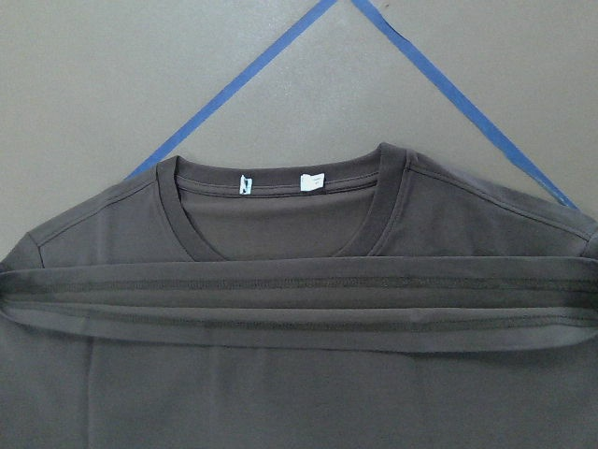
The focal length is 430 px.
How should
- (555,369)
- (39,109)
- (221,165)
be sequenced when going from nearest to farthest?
(555,369) → (221,165) → (39,109)

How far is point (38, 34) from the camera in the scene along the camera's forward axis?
41.0 centimetres

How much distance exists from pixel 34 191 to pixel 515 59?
0.41 meters

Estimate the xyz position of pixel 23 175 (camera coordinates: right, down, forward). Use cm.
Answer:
(-25.0, -4.3, 39.0)

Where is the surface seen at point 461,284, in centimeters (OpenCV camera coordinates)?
(11.0, 4.2, 29.4)

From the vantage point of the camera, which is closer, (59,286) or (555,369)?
(555,369)

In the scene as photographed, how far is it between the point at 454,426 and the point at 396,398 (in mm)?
40

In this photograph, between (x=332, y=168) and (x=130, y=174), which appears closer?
(x=332, y=168)

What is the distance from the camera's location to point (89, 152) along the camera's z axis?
0.38m

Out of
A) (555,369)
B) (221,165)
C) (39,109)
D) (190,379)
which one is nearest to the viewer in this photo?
(555,369)

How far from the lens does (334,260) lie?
0.31 metres

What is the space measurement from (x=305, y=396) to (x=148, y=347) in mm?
130

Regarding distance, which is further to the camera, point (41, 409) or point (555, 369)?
point (41, 409)

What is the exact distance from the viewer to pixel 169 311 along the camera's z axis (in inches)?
13.28

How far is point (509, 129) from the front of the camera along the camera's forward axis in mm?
308

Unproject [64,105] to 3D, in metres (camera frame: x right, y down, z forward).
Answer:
(-0.214, -0.107, 0.391)

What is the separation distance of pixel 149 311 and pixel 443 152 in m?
0.26

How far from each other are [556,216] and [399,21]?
18.5 centimetres

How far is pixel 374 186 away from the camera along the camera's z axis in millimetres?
323

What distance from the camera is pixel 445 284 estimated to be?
0.30 meters

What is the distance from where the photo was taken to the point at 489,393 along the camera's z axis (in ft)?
0.94

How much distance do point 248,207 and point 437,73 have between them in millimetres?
177

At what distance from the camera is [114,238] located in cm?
36.1
